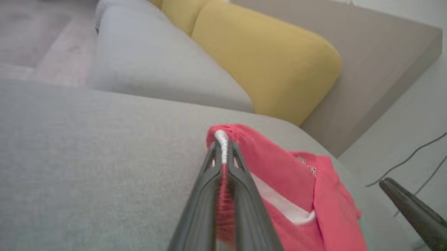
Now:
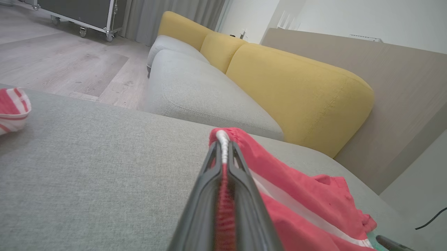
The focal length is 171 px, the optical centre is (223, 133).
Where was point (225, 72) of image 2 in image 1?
[190, 34]
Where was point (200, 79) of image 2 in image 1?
[158, 43]
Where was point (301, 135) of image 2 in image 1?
[271, 105]
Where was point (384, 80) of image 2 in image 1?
[351, 45]
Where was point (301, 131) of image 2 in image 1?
[270, 101]
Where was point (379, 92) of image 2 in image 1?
[346, 58]
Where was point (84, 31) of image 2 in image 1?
out of view
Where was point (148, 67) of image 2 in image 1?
[97, 29]
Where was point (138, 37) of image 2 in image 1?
out of view
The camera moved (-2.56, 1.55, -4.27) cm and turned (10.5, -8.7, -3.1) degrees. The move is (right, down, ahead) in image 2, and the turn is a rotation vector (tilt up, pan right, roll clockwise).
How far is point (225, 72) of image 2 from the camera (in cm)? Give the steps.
Same point in image 1: (190, 34)
Lens distortion: small
Corrected for the turn = (190, 34) rotated by (-10.5, 8.7, 3.1) degrees = (222, 73)
Disparity in x = 222 − 225 = -3 px, too small to triangulate
Depth ≈ 163.7 cm
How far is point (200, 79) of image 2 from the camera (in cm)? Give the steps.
Same point in image 1: (158, 43)
Lens distortion: small
Corrected for the turn = (158, 43) rotated by (-10.5, 8.7, 3.1) degrees = (193, 80)
Disparity in x = 193 − 200 = -7 px, too small to triangulate
Depth ≈ 78.3 cm
